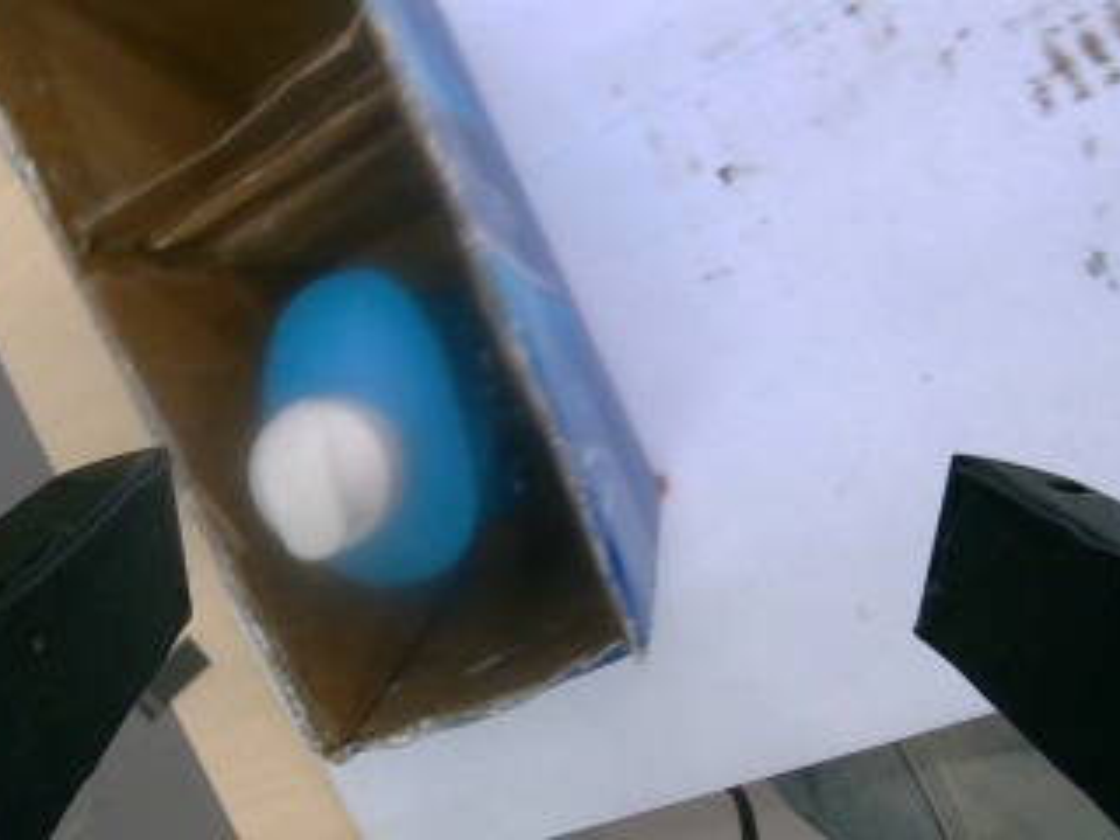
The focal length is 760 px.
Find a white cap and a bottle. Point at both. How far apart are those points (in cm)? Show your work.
White cap: at (327, 453), depth ~ 15.8 cm
Bottle: at (376, 477), depth ~ 16.3 cm
Difference across the image ~ 1.1 cm
Depth difference = 16.3 - 15.8 = 0.5 cm
Straight-line distance = sqrt(difference across the image**2 + depth difference**2) = sqrt(1.1**2 + 0.5**2) = 1.2 cm
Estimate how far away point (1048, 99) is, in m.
0.29
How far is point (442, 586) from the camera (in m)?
0.31
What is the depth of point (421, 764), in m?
0.39
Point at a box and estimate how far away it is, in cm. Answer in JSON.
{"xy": [246, 138], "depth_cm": 19.8}
